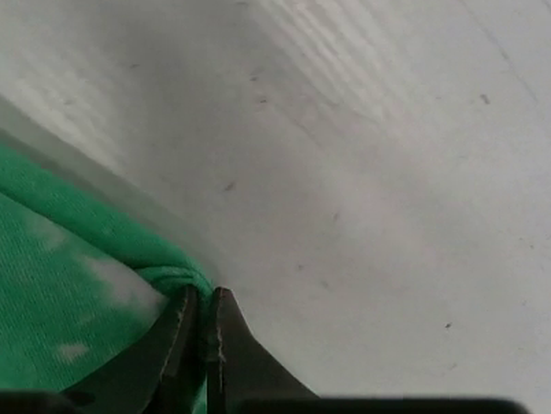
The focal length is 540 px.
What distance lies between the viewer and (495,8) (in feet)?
0.435

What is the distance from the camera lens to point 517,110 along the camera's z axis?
0.470 ft

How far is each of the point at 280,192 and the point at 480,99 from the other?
5.5cm

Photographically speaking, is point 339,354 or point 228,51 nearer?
point 228,51

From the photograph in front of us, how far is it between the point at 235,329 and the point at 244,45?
65 millimetres

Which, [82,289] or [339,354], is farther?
[339,354]

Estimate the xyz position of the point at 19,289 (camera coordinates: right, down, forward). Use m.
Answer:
(-0.066, 0.021, 0.133)

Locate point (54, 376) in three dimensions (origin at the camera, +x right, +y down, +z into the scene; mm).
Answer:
(-61, 47, 141)

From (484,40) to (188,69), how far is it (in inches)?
2.80

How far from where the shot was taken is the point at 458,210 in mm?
152

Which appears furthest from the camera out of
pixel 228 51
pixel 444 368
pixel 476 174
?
pixel 444 368

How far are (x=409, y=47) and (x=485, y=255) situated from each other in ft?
0.213

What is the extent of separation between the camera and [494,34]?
135 millimetres

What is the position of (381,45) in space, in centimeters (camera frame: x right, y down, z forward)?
(2.5, -3.8, 13.2)

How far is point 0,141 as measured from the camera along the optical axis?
127 mm

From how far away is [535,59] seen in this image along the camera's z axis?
5.47 inches

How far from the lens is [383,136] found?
141mm

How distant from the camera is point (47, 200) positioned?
131mm

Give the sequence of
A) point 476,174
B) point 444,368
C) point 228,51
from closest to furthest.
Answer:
1. point 228,51
2. point 476,174
3. point 444,368

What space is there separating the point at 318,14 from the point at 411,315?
0.091m

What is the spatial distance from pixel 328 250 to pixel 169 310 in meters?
0.051

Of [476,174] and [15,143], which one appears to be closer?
[15,143]

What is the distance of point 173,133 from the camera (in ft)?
0.436
